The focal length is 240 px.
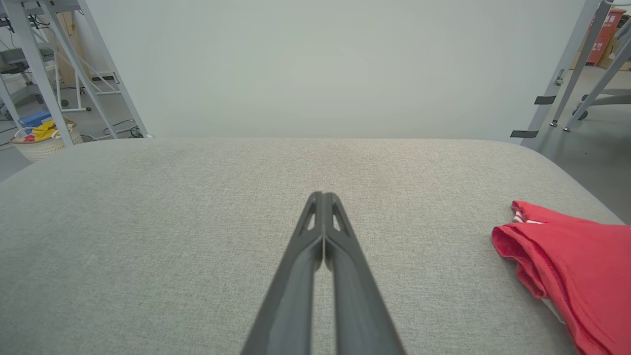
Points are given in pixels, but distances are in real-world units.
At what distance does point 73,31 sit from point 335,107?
9.886 feet

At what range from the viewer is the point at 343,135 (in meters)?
0.721

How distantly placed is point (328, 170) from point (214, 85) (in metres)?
0.506

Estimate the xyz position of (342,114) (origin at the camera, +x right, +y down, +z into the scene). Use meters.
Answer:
(0.081, -0.173, 0.682)

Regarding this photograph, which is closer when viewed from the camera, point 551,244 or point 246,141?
point 551,244

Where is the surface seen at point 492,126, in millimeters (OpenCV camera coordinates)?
(475, -132, 632)

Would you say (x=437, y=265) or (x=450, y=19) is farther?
(x=450, y=19)

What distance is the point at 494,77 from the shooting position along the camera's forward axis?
56.1 cm

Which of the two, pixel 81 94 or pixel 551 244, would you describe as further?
pixel 81 94

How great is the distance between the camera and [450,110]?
0.625 meters

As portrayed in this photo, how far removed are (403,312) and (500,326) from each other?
0.265 ft

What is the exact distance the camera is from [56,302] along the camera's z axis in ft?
0.777

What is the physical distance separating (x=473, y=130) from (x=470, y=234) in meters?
0.492

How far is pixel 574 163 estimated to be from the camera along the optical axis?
1.180 meters

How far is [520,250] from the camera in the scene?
0.231 meters

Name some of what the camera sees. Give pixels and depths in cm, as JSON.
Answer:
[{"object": "garment", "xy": [572, 266], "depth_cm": 20.4}]

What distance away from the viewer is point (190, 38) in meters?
0.624

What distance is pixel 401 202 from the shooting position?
0.318m
